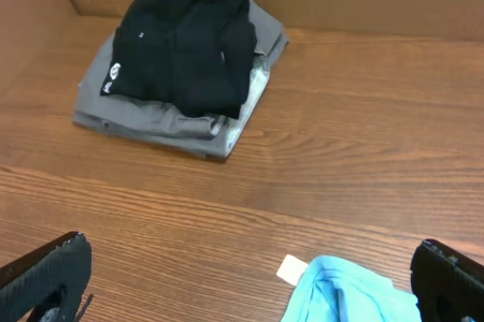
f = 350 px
Operator: In the gripper frame, what is the left/right and up/down move toward the small white tag at [293, 268]?
(A) 4.3cm to the right, 22.8cm up
(B) 4.3cm to the left, 22.8cm down
(C) 4.3cm to the left, 22.8cm up
(D) 4.3cm to the right, 22.8cm down
Robot: D
Operator: What advance is still needed to bring the fingertips level with the small white tag at [293, 268]?
(A) 13.8cm
(B) 20.1cm
(C) 29.4cm
Robot: B
